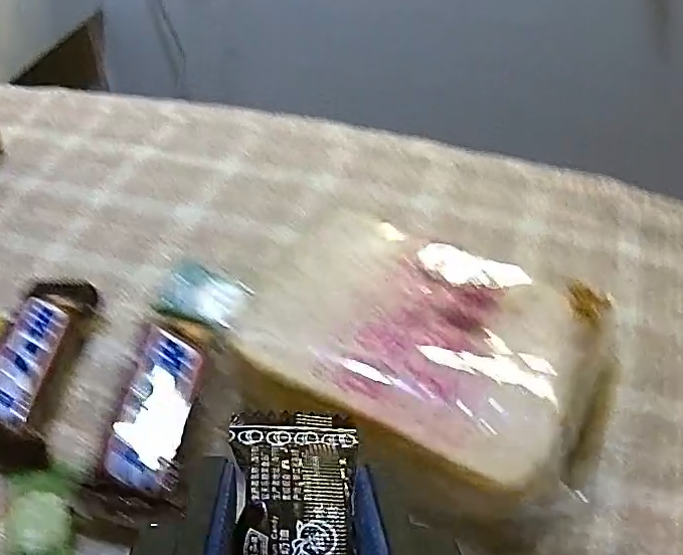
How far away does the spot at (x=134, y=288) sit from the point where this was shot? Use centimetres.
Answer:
around 24.3 cm
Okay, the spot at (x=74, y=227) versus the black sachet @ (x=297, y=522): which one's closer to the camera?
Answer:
the black sachet @ (x=297, y=522)
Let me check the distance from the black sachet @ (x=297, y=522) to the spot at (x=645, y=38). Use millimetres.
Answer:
around 665 mm
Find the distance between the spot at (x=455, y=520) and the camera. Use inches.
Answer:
around 6.7 in
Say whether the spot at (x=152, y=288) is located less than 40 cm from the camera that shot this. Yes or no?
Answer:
yes
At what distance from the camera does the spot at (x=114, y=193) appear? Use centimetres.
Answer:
around 28.4 cm
